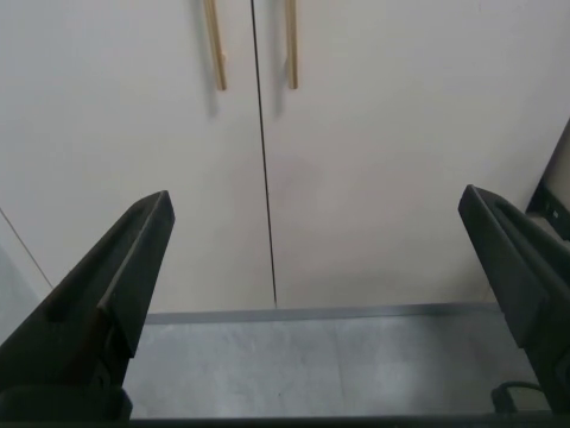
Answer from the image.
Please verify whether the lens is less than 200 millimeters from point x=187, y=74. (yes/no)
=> No.
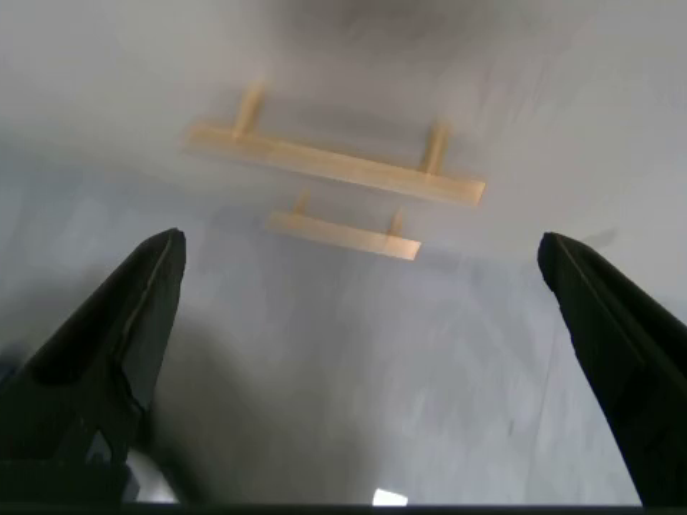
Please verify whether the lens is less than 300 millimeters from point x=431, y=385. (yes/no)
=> No.
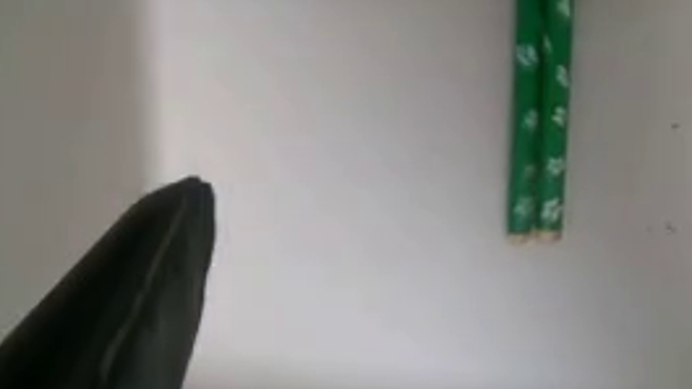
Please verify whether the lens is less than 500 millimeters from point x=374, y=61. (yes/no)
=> Yes.
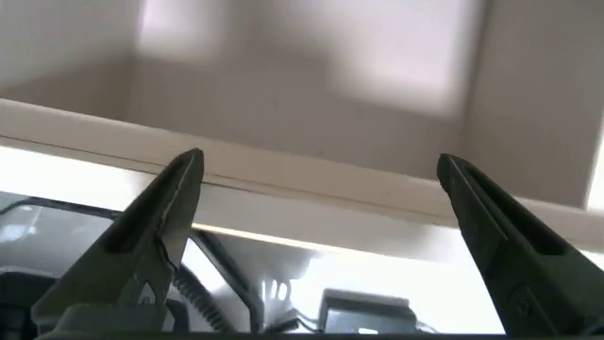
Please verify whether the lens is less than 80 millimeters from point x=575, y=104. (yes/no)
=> No.
